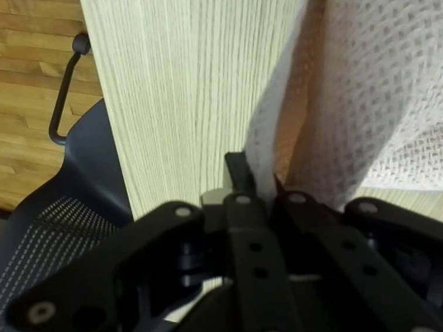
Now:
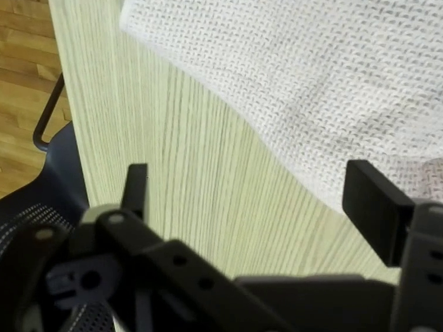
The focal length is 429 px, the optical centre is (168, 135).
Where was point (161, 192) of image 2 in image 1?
[197, 164]
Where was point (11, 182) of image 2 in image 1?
[26, 182]
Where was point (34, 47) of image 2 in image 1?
[35, 46]
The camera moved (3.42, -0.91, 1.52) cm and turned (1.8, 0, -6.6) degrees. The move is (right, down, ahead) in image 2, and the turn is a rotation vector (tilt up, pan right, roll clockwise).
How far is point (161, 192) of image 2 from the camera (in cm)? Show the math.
Match in image 1: (197, 164)
Lens distortion: small
Corrected for the turn = (197, 164) rotated by (-1.8, 0, 6.6) degrees = (193, 181)
Shift in x = 193 - 161 = 32 px
Pixels from centre = 193 - 168 = 25 px
Depth = (focal length * move right - pixels from centre * move ahead) / shift = (429 * 3.42 - 25 * 1.52) / 32 = (1467.18 - 38) / 32 = 1429.18 / 32 = 44.7 cm
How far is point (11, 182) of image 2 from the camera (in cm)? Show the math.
Match in image 1: (26, 182)
Lens distortion: small
Corrected for the turn = (26, 182) rotated by (-1.8, 0, 6.6) degrees = (20, 179)
Shift in x = 20 - 11 = 9 px, too small to triangulate
Depth ≈ 199.9 cm
